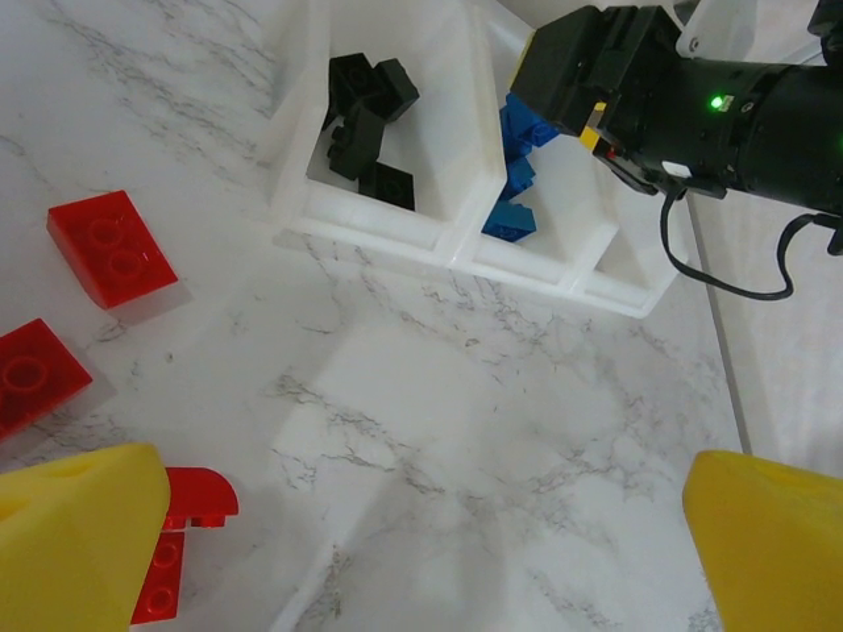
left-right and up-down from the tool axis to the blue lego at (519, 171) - 7.2 cm right, 3.0 cm down
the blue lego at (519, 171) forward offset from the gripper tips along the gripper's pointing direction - 34.3 cm
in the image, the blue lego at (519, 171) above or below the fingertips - above
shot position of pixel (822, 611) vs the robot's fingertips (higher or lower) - lower
